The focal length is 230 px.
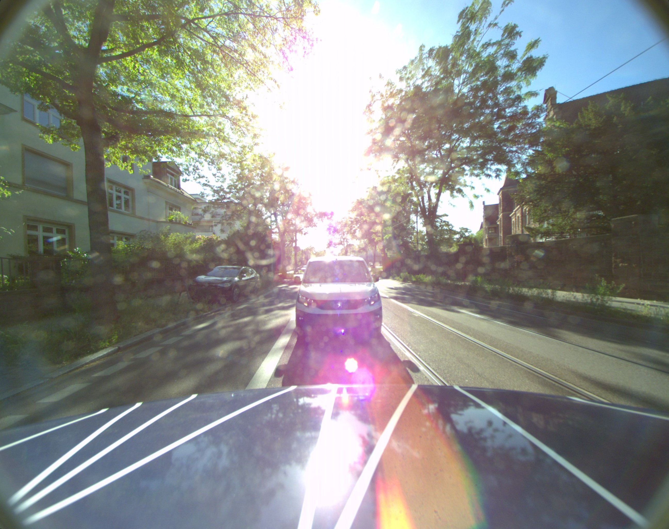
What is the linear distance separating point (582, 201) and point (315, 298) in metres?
15.6

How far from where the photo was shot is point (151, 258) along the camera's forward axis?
1112 cm

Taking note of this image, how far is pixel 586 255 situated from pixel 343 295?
10.9m

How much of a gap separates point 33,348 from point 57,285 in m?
3.99

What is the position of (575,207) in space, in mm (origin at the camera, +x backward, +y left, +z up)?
(-12703, -12950, 3231)

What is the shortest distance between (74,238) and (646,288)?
24496mm

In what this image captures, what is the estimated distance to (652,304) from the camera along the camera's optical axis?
7.39 meters

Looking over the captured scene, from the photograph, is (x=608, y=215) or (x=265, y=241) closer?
(x=608, y=215)

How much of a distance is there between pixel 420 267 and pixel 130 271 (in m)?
23.9

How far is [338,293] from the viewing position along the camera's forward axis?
478cm

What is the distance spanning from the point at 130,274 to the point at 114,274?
326 centimetres

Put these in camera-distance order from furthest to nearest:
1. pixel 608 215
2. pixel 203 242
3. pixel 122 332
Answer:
pixel 203 242 → pixel 608 215 → pixel 122 332

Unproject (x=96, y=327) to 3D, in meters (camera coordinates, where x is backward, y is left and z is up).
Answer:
(-5.14, 5.23, -1.32)

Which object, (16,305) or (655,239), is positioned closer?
(16,305)

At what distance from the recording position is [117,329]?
5391 millimetres

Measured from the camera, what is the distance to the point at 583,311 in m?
6.37

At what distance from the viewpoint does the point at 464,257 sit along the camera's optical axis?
56.8ft

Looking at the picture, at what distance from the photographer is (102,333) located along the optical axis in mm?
5184

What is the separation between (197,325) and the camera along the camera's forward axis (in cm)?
706

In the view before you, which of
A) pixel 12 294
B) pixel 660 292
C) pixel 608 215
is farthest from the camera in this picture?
pixel 608 215

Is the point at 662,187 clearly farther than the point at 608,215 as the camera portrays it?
No

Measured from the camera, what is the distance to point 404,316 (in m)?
7.37

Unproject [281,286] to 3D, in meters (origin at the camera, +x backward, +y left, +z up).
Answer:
(-19.03, 4.38, -1.58)
